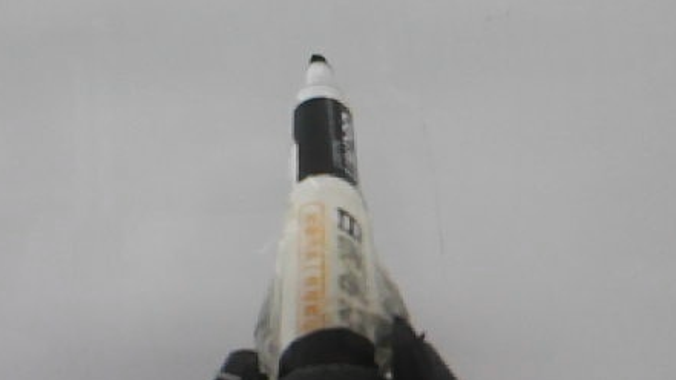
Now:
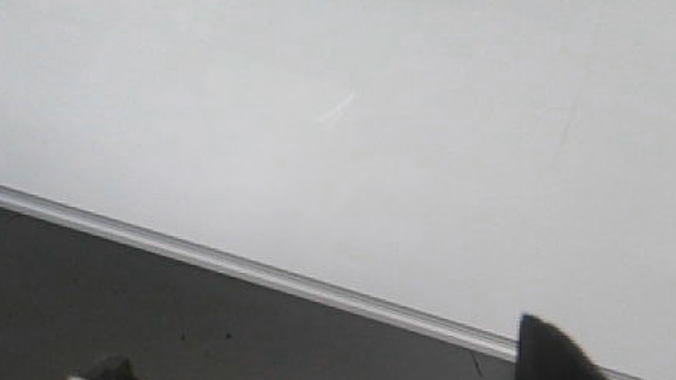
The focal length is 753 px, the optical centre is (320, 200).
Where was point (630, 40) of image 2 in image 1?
[465, 122]
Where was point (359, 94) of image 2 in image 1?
[203, 265]
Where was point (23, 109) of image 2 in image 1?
out of view
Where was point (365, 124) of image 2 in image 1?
[225, 295]
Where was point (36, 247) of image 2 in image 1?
out of view
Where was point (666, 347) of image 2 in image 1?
out of view
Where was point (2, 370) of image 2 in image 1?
out of view
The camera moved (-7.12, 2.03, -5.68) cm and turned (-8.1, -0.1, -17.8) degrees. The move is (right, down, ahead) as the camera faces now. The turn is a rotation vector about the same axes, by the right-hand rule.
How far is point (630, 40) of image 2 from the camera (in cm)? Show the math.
In image 1: (465, 122)
Lens distortion: small
With the camera's turn undone = (465, 122) rotated by (8.1, 0.1, 17.8) degrees = (503, 64)
Parallax in x = 503 - 630 = -127 px
Pixels from centre = 503 - 320 = 183 px
Depth = (focal length * move right - pixels from centre * move ahead) / parallax = (753 * (-7.12) - 183 * (-5.68)) / (-127) = (-5361.36 - (-1039.44)) / (-127) = -4321.92 / (-127) = 34.0 cm
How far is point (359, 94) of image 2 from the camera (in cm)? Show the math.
In image 1: (203, 265)
Lens distortion: small
With the camera's turn undone = (203, 265) rotated by (8.1, 0.1, 17.8) degrees = (206, 121)
Parallax in x = 206 - 359 = -153 px
Pixels from centre = 206 - 320 = -114 px
Depth = (focal length * move right - pixels from centre * move ahead) / parallax = (753 * (-7.12) - (-114) * (-5.68)) / (-153) = (-5361.36 - 647.52) / (-153) = -6008.88 / (-153) = 39.3 cm
